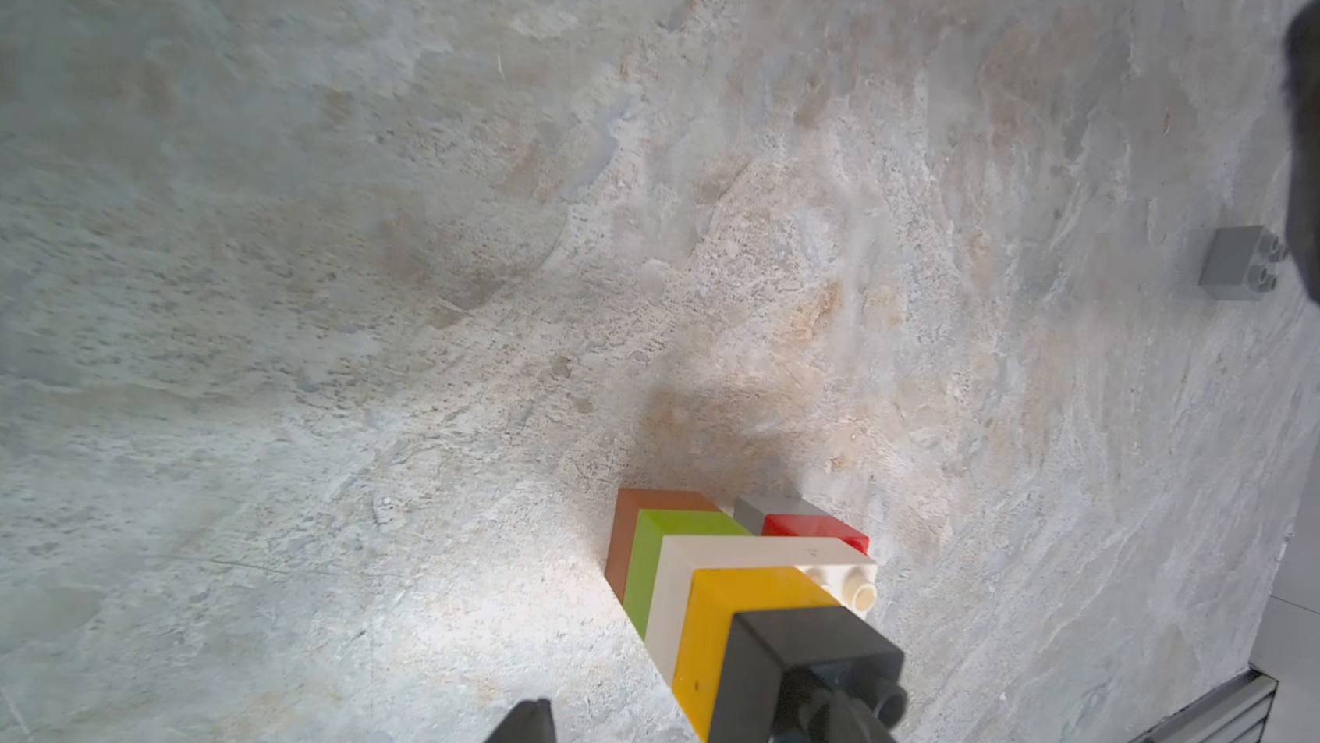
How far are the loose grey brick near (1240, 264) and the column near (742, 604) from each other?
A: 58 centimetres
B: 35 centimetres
B

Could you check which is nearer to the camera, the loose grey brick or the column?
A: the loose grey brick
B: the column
B

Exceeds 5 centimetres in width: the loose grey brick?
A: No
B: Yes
A

